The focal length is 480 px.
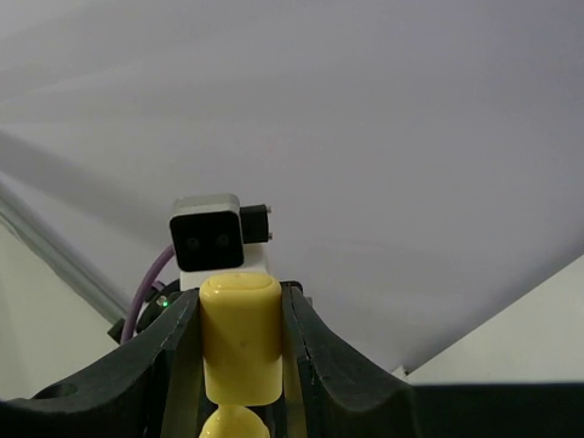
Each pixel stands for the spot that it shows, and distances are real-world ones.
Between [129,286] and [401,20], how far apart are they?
2.058ft

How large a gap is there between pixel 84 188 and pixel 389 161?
51.3cm

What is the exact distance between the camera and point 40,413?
1.61 inches

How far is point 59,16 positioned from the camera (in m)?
0.719

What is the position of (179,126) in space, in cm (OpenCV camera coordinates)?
(-17.6, -14.4, 74.8)

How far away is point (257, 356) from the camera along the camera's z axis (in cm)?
13.5

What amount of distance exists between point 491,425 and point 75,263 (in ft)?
3.056

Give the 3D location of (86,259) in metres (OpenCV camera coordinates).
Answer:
(-0.380, 0.074, 0.859)

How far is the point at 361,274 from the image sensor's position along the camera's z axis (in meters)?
0.783

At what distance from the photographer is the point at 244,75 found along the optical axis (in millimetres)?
707

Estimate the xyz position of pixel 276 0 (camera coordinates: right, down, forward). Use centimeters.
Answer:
(-2.2, -29.9, 66.6)

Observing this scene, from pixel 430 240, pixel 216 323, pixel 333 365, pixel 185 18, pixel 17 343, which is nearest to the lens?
pixel 333 365

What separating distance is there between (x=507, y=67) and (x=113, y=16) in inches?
22.11

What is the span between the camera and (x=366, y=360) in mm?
89

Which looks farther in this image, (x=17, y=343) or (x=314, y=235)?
(x=17, y=343)

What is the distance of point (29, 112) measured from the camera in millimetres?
780

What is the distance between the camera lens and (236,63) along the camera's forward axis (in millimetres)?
702

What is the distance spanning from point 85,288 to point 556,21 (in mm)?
834

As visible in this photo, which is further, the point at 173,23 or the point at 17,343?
the point at 17,343

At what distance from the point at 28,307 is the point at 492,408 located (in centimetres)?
105.8

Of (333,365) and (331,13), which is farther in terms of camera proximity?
(331,13)

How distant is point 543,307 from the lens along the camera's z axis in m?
0.658

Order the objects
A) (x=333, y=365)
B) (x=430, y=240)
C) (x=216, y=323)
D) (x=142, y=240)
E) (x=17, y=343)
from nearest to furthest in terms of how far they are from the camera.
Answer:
(x=333, y=365) < (x=216, y=323) < (x=430, y=240) < (x=142, y=240) < (x=17, y=343)
